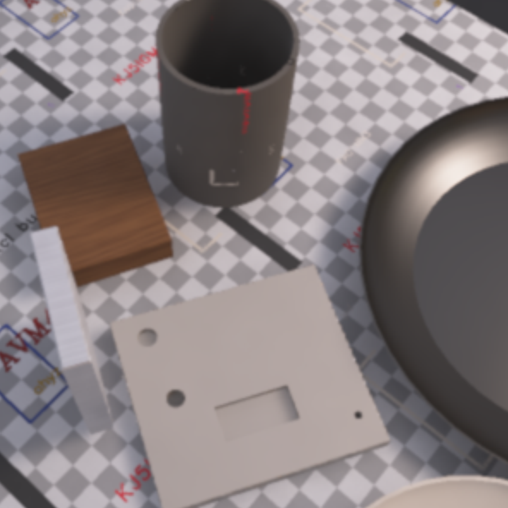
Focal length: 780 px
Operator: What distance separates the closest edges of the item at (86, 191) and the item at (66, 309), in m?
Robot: 0.015
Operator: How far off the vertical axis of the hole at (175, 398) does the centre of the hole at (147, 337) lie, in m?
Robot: 0.036
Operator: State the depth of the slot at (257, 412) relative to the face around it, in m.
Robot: 0.004
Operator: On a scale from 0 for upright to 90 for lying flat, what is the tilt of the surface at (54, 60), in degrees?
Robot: 90
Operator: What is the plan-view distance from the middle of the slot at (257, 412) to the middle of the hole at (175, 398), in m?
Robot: 0.041
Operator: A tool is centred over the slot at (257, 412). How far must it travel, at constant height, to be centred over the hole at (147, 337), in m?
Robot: 0.069
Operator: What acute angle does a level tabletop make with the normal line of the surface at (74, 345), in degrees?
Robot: 89
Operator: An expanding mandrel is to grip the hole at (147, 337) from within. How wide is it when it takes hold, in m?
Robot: 0.010
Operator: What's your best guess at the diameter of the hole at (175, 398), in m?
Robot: 0.010
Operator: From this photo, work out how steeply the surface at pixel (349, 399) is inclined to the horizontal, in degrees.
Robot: 0
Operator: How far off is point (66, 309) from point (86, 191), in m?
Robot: 0.128
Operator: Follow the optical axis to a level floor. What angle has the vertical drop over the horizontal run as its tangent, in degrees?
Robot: 61
